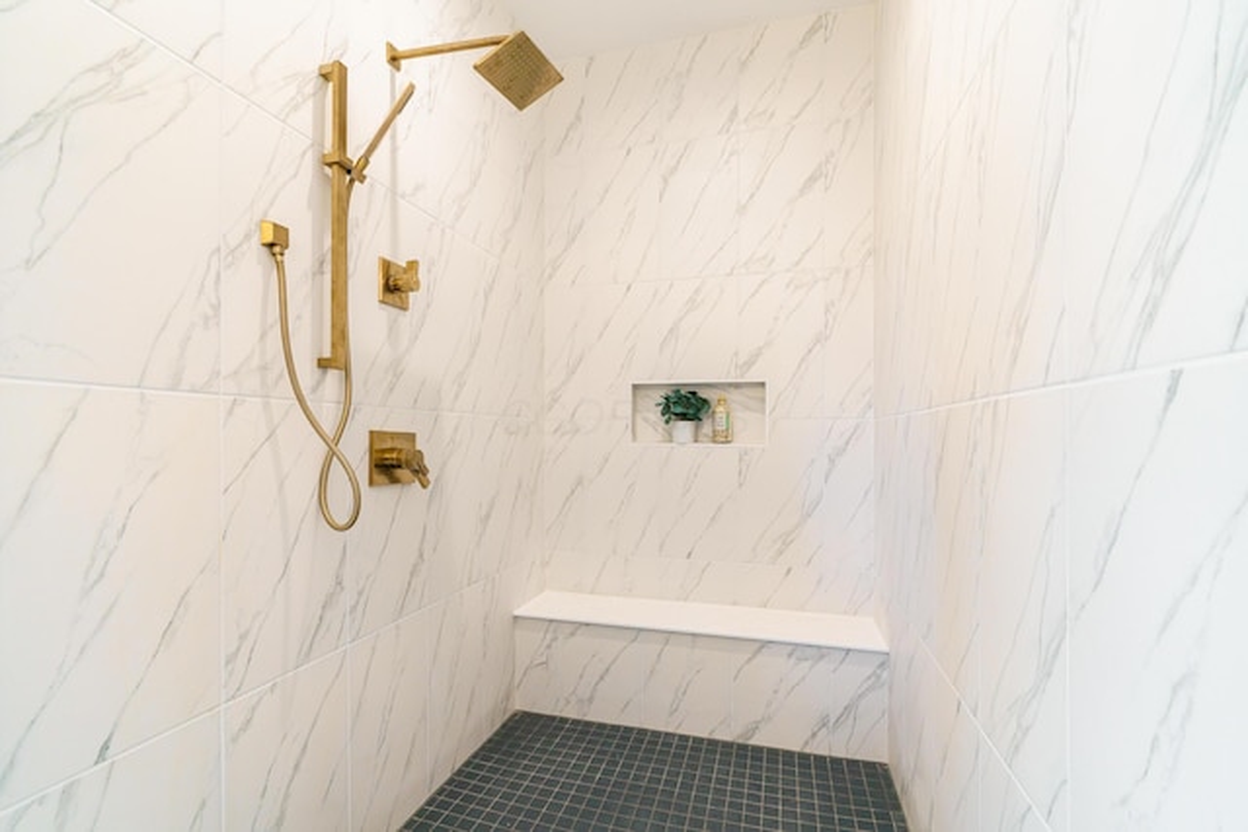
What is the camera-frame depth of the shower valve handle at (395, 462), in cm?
149.5
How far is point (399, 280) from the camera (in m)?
1.507
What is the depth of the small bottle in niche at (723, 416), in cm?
235.5
